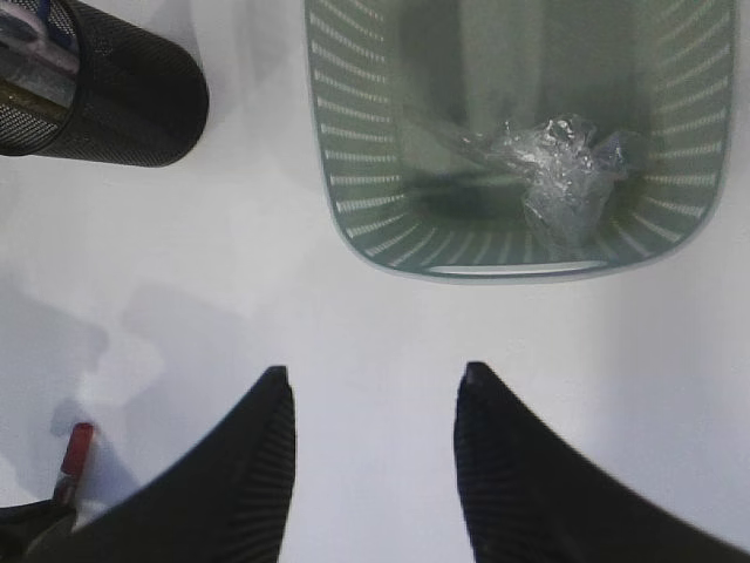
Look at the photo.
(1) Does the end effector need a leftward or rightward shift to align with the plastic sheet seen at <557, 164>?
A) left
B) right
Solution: B
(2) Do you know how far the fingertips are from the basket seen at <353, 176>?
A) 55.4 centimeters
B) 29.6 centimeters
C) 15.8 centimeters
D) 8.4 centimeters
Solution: C
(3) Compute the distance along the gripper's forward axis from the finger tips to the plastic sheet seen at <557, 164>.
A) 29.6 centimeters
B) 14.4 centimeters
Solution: B
